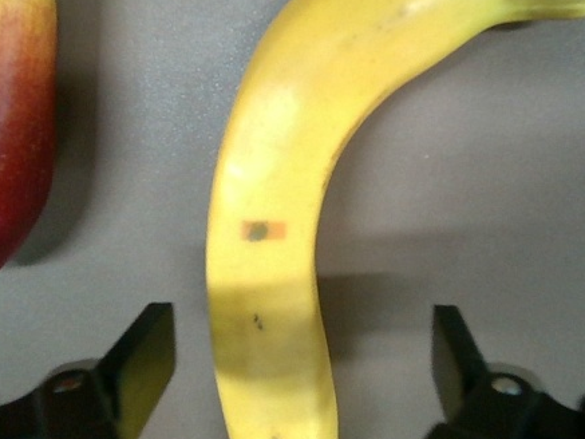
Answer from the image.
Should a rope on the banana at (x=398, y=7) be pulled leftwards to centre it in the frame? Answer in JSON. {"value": "yes"}
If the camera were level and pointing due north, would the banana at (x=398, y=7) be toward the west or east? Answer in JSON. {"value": "east"}
